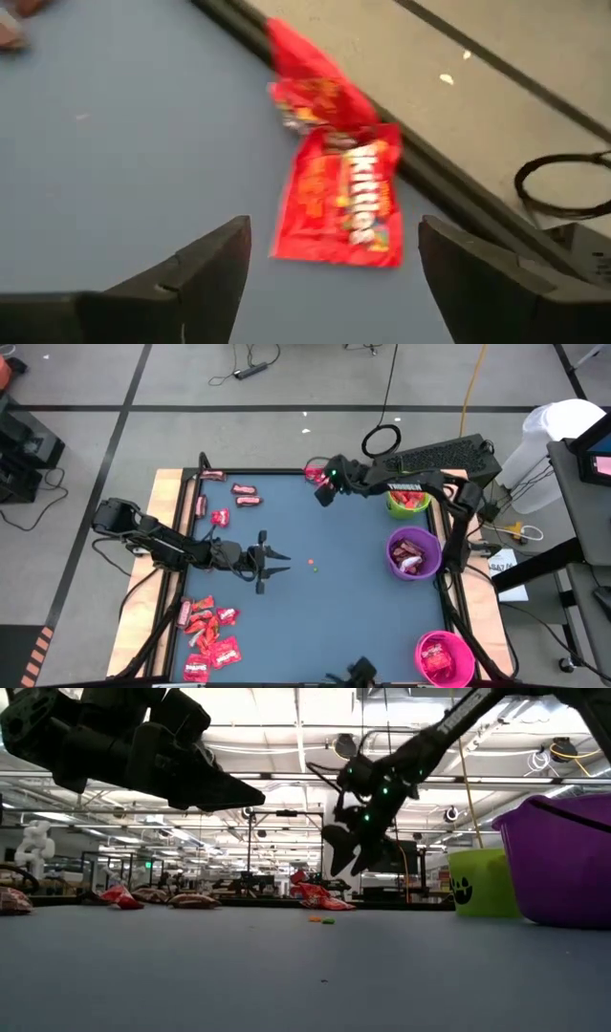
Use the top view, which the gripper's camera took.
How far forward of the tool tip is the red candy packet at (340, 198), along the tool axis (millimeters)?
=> 57
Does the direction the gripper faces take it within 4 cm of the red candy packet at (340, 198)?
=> Yep.
